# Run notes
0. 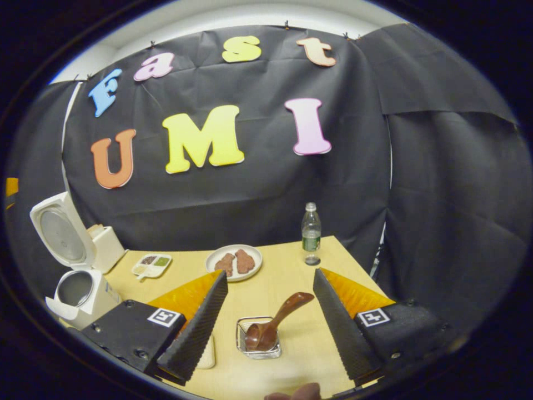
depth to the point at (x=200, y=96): 0.673 metres
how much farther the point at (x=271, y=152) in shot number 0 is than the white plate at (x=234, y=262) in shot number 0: 0.155 metres
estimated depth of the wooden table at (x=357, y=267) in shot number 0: 0.482 metres
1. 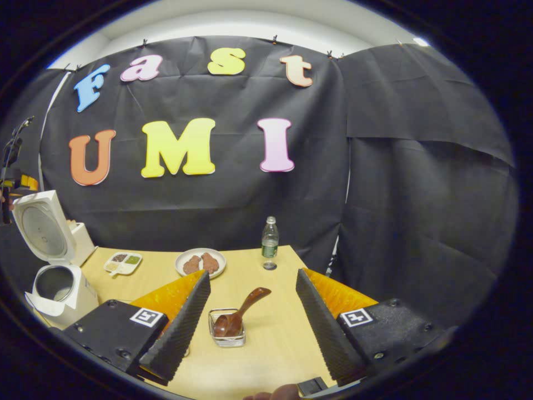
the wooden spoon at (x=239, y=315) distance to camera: 0.302 metres
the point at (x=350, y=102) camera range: 0.876 metres
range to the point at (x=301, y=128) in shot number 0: 0.733 metres
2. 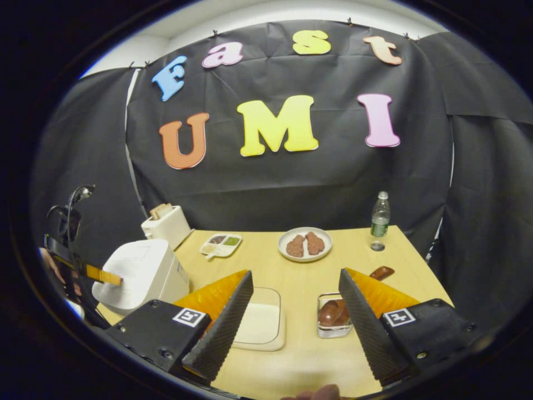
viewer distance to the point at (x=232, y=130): 0.796 metres
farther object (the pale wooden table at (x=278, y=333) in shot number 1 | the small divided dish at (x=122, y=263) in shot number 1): The small divided dish
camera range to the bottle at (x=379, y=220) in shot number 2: 0.492 metres
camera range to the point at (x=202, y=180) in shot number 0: 0.743 metres
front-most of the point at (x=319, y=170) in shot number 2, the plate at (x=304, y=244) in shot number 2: The plate at (x=304, y=244) in shot number 2
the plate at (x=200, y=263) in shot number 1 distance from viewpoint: 0.631 metres
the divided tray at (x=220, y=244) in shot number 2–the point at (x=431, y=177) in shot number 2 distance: 1.098 metres
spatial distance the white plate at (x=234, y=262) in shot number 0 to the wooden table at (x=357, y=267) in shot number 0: 0.425 metres
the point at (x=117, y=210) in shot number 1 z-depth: 0.648 metres
